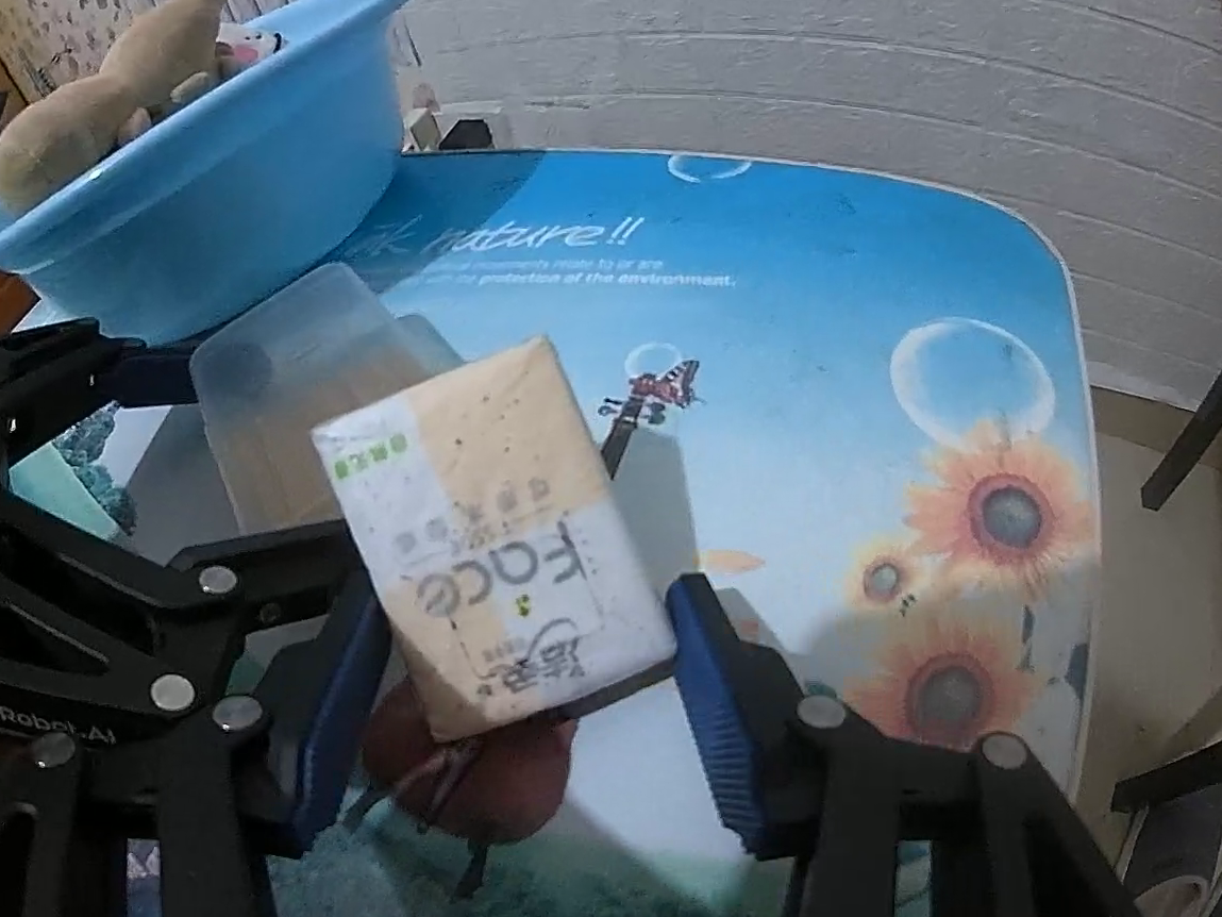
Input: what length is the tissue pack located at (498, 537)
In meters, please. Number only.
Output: 0.061
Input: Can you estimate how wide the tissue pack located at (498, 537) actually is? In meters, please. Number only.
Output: 0.044
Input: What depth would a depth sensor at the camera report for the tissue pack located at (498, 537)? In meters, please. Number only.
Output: 0.108
